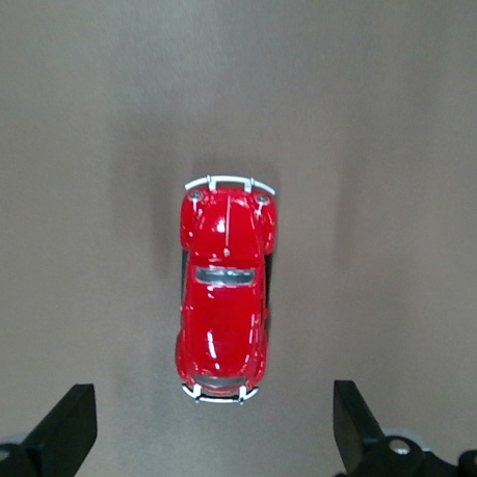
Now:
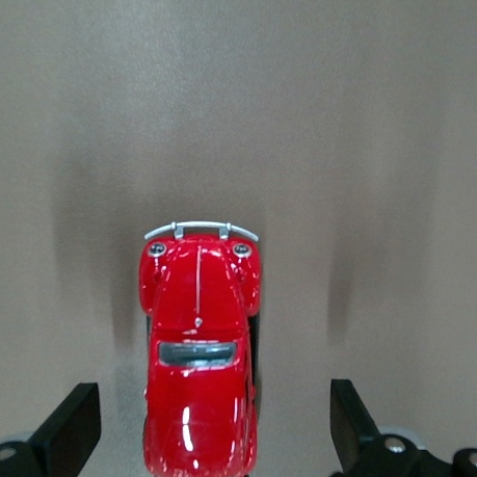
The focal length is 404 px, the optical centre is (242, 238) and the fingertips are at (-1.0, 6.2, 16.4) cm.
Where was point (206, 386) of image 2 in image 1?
[230, 300]
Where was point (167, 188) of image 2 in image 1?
[203, 149]
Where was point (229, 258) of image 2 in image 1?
[252, 205]
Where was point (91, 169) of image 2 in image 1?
[143, 133]
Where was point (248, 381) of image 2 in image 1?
[263, 303]
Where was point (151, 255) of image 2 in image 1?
[190, 199]
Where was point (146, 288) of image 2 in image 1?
[185, 226]
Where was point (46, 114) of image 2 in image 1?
[109, 87]
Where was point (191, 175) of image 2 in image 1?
[223, 139]
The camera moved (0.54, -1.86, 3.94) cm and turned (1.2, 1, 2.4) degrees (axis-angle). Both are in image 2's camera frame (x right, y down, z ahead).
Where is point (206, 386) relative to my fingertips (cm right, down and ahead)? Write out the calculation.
Same point in image 1: (230, 300)
Lens distortion: small
Without the rotation = (230, 300) rotated by (-1.2, -1, -2.4) degrees = (226, 309)
Shift in y = 309 − 386 = -77 px
Pixels from centre = 309 − 238 = 71 px
Depth = (focal length × move down − pixels from centre × move ahead) ÷ shift = (404 × (-1.86) − 71 × 3.94) ÷ (-77) = (-751.44 − 279.74) ÷ (-77) = -1031.18 ÷ (-77) = 13.4 cm
Right of the camera = (x − centre x) × depth ÷ focal length = (206 − 242) × 13.4 ÷ 404 = -1.2 cm
Down from the camera = (y − centre y) × depth ÷ focal length = (386 − 238) × 13.4 ÷ 404 = 4.9 cm
From the fingertips = (right, down, depth) − fingertips = (-1.2, 4.9, 13.4) − (-1.0, 6.2, 16.4) = (-0.2, -1.3, -3.0) cm
Between the fingers? maybe
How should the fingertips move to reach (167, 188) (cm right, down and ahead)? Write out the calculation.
Same point in image 1: (203, 149)
Lens distortion: small
Without the rotation = (203, 149) rotated by (-1.2, -1, -2.4) degrees = (193, 160)
Shift in y = 160 − 188 = -28 px
Pixels from centre = 160 − 238 = -78 px
Depth = (focal length × move down − pixels from centre × move ahead) ÷ shift = (404 × (-1.86) − (-78) × 3.94) ÷ (-28) = (-751.44 − (-307.32)) ÷ (-28) = -444.12 ÷ (-28) = 15.9 cm
Right of the camera = (x − centre x) × depth ÷ focal length = (167 − 242) × 15.9 ÷ 404 = -3.0 cm
Down from the camera = (y − centre y) × depth ÷ focal length = (188 − 238) × 15.9 ÷ 404 = -2.0 cm
From the fingertips = (right, down, depth) − fingertips = (-3.0, -2.0, 15.9) − (-1.0, 6.2, 16.4) = (-2.0, -8.2, -0.5) cm
Between the fingers? no
